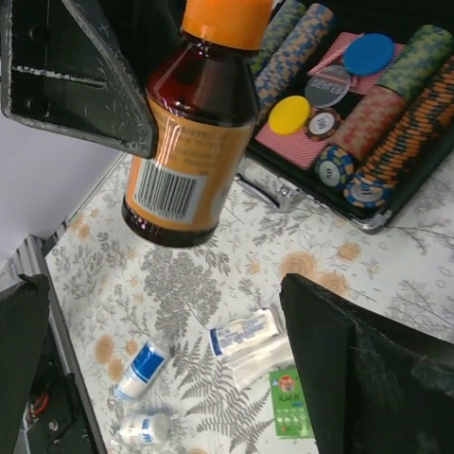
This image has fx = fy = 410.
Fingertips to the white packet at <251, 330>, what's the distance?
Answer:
Approx. 0.310 m
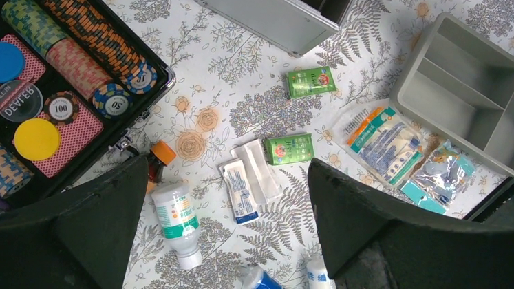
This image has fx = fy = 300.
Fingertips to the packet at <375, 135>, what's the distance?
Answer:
Approx. 0.336 m
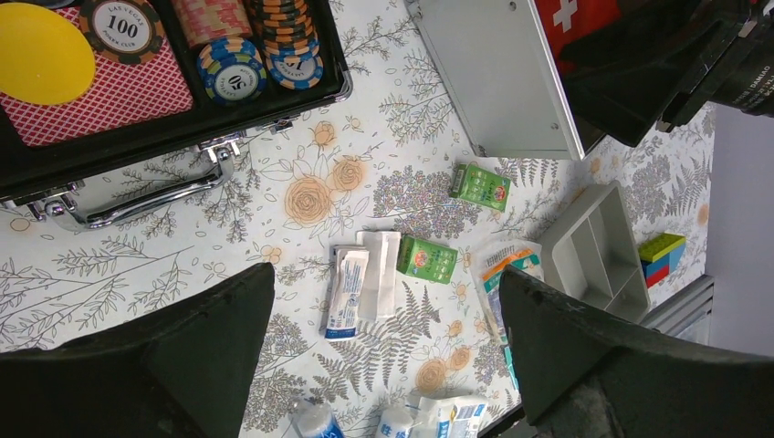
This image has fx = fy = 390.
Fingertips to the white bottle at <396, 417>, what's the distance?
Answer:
Approx. 0.288 m
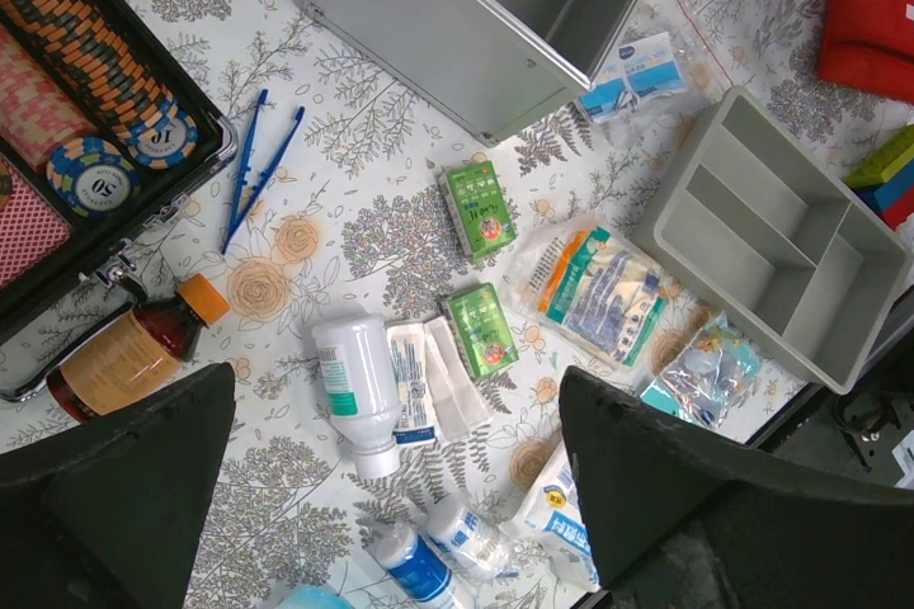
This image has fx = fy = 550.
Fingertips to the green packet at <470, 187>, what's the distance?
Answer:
Approx. 0.247 m
